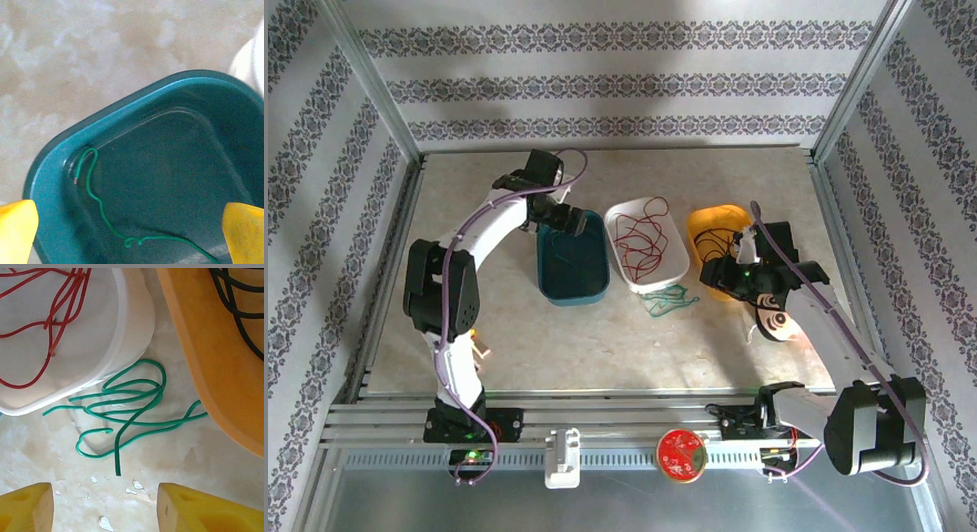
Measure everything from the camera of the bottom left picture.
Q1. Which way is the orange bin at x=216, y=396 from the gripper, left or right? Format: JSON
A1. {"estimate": "right"}

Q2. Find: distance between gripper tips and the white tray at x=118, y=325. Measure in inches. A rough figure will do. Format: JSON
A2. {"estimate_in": 4}

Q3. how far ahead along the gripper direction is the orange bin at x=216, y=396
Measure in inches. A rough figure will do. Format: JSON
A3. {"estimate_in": 2}

